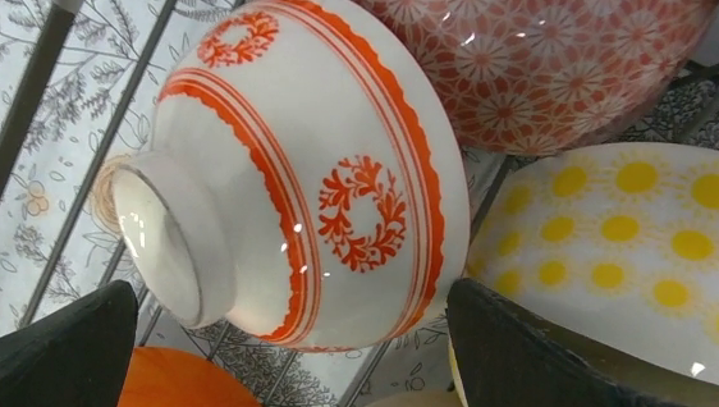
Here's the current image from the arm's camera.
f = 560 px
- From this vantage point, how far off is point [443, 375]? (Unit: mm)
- 243 mm
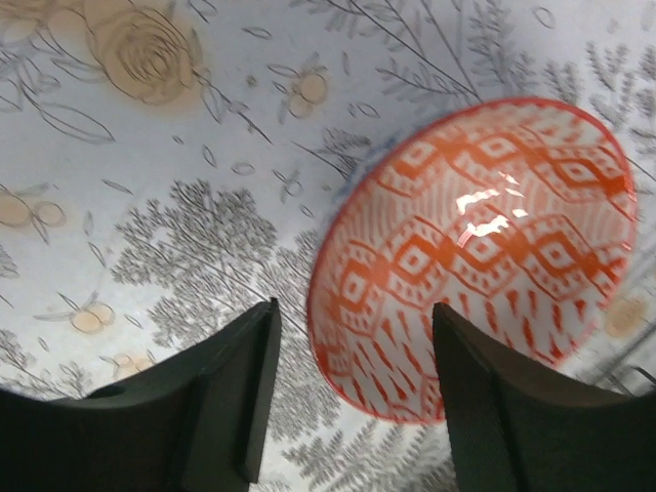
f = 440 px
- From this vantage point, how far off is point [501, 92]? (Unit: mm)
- 171 mm
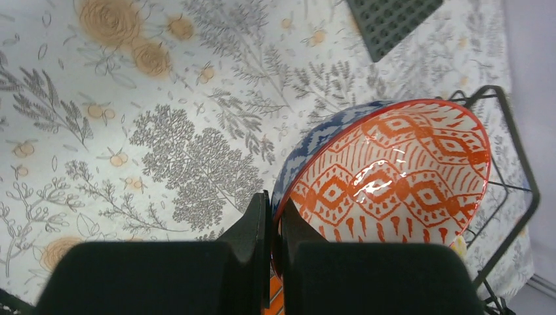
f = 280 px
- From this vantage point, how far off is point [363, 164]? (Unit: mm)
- 166 mm
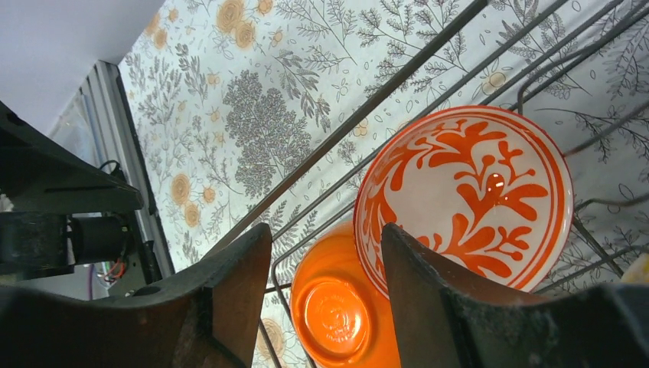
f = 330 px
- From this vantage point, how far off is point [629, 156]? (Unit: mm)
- 196 mm
